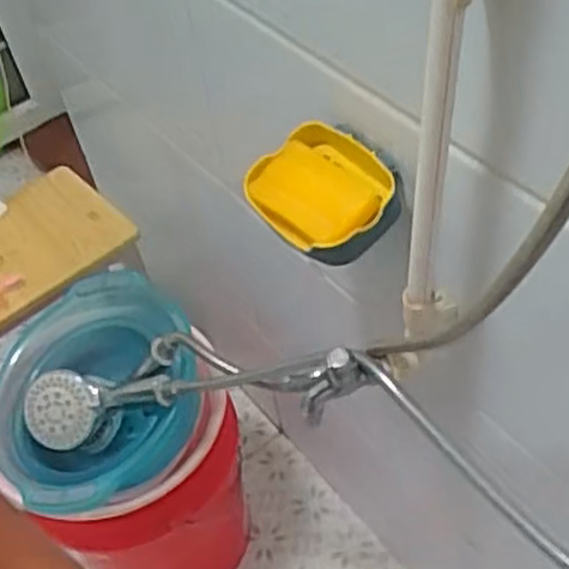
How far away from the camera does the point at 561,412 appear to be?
0.743 meters

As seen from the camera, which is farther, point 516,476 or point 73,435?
point 73,435

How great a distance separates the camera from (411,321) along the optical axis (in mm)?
735

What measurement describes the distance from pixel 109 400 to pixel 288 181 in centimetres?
49.5

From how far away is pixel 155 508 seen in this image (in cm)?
105.7

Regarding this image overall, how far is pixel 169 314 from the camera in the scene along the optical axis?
3.763 feet

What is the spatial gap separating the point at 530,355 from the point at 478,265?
3.62 inches

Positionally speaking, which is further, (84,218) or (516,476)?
(84,218)

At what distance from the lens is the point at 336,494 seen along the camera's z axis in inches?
56.97

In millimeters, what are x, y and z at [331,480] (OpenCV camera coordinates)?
(83, 346, 1453)

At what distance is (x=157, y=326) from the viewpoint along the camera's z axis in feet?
3.763

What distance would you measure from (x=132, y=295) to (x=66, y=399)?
0.172m

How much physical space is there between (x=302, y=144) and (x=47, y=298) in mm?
618

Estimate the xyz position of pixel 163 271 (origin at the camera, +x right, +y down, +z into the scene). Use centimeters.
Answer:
(-26.5, -2.9, 183.8)

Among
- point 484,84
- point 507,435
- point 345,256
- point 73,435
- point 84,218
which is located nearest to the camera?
point 484,84

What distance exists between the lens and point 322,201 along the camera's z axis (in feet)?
2.325

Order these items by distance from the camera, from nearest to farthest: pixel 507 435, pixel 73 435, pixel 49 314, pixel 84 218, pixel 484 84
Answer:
pixel 484 84 < pixel 507 435 < pixel 73 435 < pixel 49 314 < pixel 84 218

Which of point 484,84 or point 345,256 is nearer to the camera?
point 484,84

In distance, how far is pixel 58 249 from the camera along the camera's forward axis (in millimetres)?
1369

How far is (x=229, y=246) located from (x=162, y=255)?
0.600 ft

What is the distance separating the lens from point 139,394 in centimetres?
106.6

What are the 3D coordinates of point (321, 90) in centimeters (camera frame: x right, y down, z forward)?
(7.1, -36.7, 156.4)

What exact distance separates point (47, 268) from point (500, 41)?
0.983 m
